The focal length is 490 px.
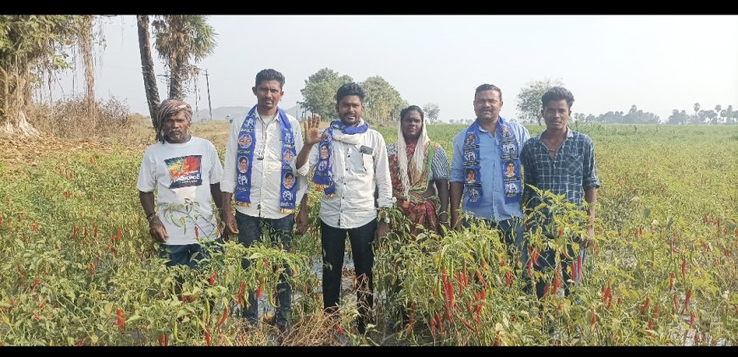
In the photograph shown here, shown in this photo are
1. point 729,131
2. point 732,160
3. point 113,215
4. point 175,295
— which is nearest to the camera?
point 175,295

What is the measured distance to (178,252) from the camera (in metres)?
2.70

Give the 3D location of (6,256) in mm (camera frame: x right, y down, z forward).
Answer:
(-2269, 488, 3041)

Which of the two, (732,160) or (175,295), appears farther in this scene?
(732,160)

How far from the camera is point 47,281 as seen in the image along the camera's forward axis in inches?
100

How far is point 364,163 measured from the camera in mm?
2787

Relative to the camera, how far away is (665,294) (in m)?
2.18

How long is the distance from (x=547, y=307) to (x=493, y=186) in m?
0.92

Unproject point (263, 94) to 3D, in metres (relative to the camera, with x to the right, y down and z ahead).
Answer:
(-0.60, -0.48, 2.76)

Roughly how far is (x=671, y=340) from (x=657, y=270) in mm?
460

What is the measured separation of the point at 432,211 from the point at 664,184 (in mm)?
5562

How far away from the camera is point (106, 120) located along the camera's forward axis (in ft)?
46.3

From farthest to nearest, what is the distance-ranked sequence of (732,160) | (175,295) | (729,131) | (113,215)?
(729,131)
(732,160)
(113,215)
(175,295)

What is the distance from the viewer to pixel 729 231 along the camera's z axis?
14.0ft

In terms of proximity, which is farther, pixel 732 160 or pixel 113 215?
pixel 732 160

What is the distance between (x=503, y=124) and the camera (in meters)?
2.98

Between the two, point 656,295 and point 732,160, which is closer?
point 656,295

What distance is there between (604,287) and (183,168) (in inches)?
87.5

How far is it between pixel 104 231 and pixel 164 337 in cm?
232

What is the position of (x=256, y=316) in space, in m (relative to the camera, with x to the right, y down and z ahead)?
(-0.63, 0.78, 2.73)

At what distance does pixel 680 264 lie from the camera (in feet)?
7.47

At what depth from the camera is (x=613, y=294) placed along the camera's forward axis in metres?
2.51

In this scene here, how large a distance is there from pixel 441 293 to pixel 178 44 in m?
14.4
